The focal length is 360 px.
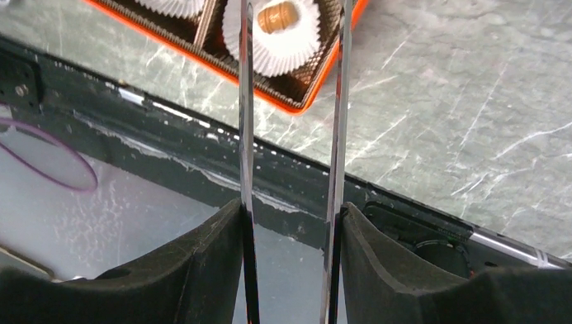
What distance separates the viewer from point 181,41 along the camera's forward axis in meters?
0.308

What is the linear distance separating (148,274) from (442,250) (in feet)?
1.188

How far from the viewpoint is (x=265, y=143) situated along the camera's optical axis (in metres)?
0.401

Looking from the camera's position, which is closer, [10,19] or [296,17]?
[296,17]

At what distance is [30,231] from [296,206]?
496mm

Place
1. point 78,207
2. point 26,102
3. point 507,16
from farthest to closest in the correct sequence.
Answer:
point 78,207, point 26,102, point 507,16

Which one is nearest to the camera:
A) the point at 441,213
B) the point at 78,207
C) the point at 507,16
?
the point at 507,16

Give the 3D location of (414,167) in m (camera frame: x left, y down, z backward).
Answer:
(-0.132, 0.006, -0.361)

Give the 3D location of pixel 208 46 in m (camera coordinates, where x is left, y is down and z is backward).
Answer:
(0.066, -0.098, -0.308)

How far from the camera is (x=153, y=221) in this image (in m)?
0.524

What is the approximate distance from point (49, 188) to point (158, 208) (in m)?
0.186

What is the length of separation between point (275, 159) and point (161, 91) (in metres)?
0.146

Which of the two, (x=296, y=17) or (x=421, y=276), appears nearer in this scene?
(x=421, y=276)

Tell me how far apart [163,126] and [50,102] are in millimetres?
155

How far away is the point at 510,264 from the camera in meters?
0.378

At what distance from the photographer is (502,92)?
0.979ft

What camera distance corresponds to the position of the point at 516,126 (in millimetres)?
310

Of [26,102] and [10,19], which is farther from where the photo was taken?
[26,102]

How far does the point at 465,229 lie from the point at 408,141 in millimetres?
126

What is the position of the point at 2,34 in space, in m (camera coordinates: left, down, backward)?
(0.324, -0.146, -0.424)

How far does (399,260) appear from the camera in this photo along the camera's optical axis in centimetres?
8.1

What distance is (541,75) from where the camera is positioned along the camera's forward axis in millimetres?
282

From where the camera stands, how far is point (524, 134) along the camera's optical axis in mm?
311
